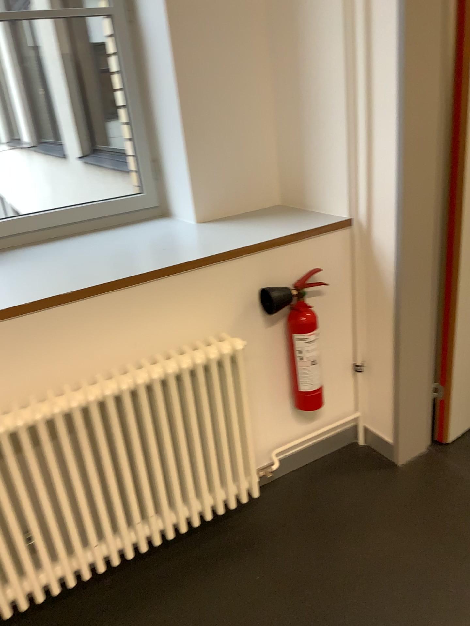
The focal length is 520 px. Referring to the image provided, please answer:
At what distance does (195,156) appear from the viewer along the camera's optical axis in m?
2.02

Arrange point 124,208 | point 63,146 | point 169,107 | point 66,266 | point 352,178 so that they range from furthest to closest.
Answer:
point 63,146, point 124,208, point 169,107, point 352,178, point 66,266

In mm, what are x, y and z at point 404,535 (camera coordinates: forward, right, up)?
(1729, 566, -764)

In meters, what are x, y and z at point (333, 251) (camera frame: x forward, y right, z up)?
(1.89, 0.36, 0.20)

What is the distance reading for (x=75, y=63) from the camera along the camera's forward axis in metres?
4.41

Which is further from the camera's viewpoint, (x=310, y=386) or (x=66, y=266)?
(x=310, y=386)

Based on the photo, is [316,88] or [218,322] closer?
[218,322]

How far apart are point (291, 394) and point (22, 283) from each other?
1007mm

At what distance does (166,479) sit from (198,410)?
24 cm

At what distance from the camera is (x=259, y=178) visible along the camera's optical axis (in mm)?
2178

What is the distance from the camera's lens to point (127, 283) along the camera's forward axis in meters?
1.53

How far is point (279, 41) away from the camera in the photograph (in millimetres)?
2004

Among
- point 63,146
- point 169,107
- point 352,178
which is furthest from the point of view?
point 63,146

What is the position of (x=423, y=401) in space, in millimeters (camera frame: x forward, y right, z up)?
(2008, 732, -367)

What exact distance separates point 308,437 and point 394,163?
1.10m

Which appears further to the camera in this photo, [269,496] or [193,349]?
[269,496]

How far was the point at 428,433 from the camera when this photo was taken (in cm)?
209

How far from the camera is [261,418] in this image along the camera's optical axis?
6.41 ft

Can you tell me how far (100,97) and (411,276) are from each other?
11.6ft

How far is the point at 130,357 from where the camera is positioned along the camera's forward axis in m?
1.62

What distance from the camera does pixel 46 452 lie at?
4.83 ft

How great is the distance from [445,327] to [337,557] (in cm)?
90

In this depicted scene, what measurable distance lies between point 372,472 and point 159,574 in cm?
88
